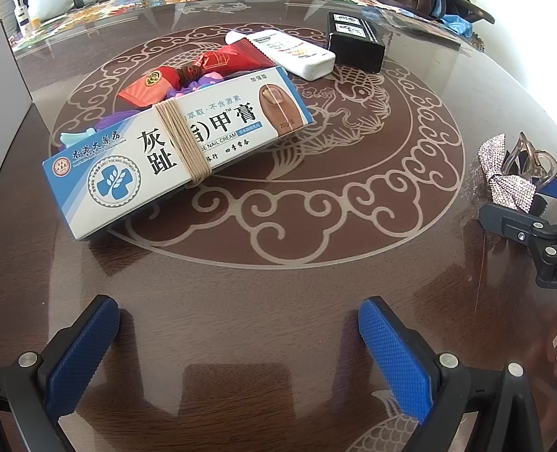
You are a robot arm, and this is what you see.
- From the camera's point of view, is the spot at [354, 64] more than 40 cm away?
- No
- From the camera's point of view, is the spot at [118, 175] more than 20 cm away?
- No
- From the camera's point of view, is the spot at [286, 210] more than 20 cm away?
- No
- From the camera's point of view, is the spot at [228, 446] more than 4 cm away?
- Yes
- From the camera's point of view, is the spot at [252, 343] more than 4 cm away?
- Yes
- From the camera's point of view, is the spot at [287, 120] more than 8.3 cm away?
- Yes
